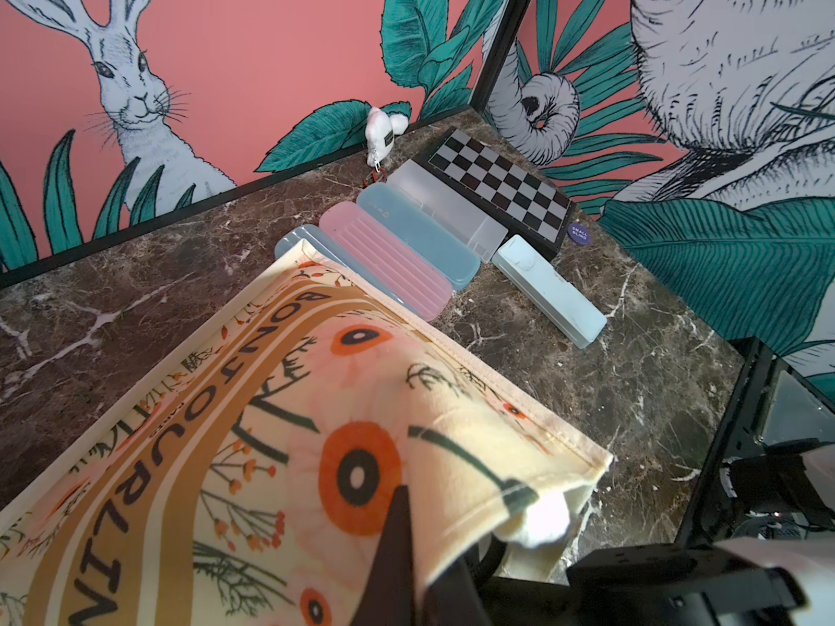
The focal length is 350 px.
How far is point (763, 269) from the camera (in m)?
0.610
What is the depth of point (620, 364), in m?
0.556
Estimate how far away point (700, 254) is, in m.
0.670
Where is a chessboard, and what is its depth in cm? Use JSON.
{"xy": [525, 203], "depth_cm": 63.8}
